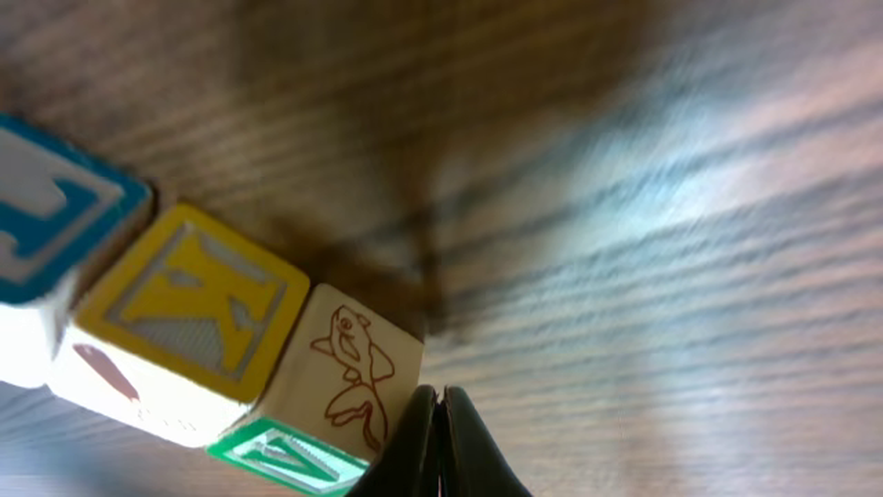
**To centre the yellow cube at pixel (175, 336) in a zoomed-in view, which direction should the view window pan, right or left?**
left

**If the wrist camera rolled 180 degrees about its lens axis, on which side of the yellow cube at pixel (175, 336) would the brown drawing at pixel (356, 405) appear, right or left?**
left

